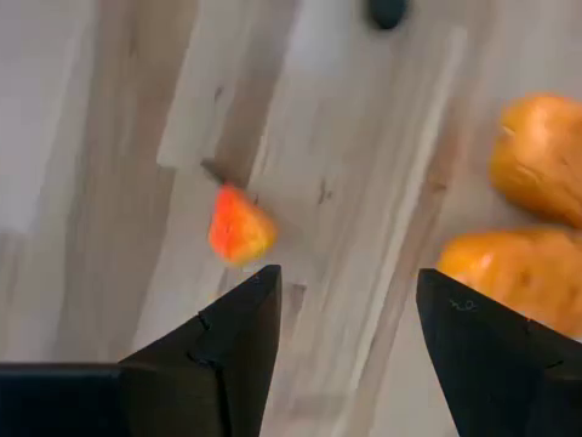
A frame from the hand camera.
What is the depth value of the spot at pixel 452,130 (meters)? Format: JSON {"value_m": 0.205}
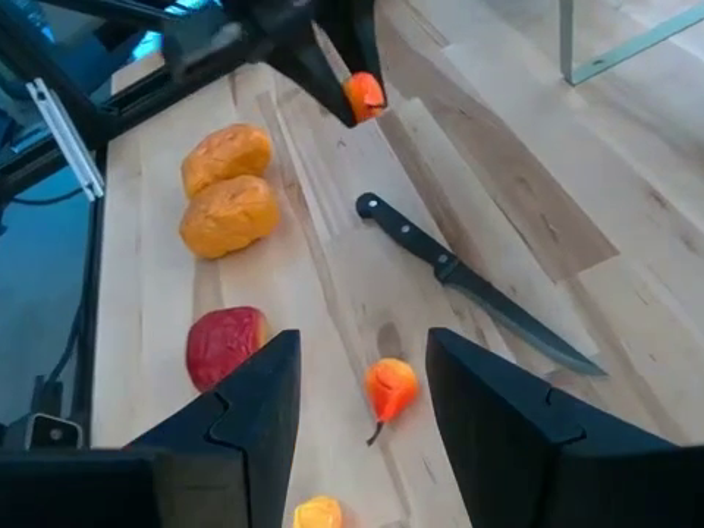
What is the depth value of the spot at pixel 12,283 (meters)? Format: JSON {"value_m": 2.015}
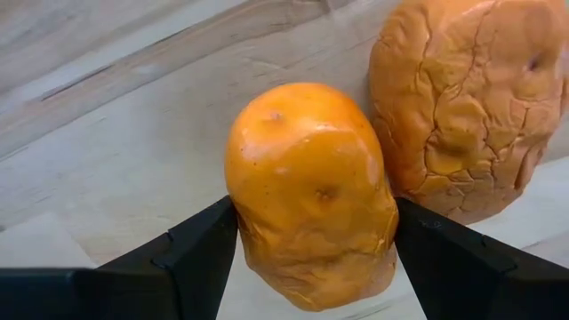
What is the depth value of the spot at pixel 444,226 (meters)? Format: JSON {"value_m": 0.078}
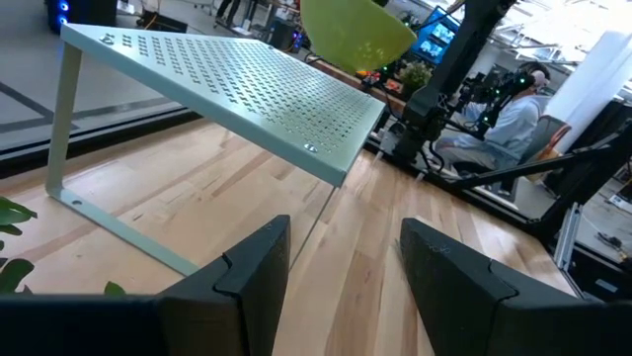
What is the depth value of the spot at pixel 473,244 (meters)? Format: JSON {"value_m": 0.558}
